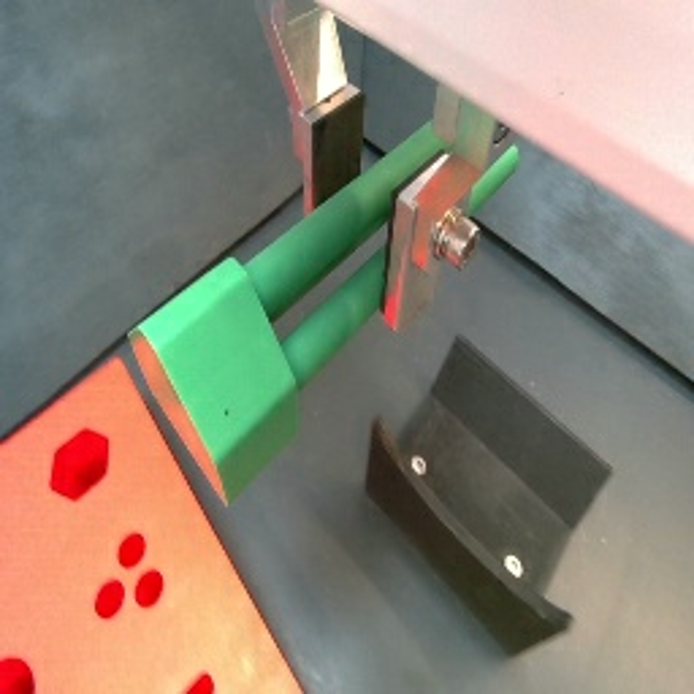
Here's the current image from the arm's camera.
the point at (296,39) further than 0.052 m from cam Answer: Yes
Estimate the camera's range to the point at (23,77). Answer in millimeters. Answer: 305 mm
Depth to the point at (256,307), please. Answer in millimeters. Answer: 109 mm
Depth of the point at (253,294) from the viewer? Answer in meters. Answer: 0.11 m
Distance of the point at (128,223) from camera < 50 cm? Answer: Yes
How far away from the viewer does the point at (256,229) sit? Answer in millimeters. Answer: 414 mm
